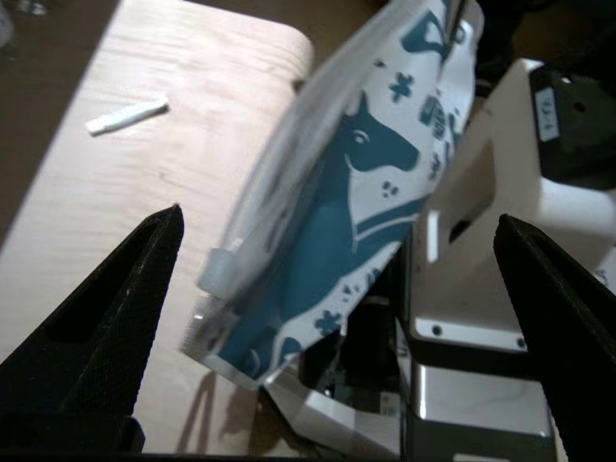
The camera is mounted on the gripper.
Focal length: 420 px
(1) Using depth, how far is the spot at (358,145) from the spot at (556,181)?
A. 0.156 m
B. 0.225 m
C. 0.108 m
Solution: A.
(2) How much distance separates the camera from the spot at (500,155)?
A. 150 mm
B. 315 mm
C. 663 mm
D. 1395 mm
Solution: B.
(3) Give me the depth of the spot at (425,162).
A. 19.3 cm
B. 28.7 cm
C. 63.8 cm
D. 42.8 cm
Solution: A.
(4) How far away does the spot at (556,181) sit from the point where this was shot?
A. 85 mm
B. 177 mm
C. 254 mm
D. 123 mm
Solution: C.
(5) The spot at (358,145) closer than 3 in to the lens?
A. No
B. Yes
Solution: A.
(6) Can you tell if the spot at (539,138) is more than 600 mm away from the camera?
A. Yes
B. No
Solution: B.
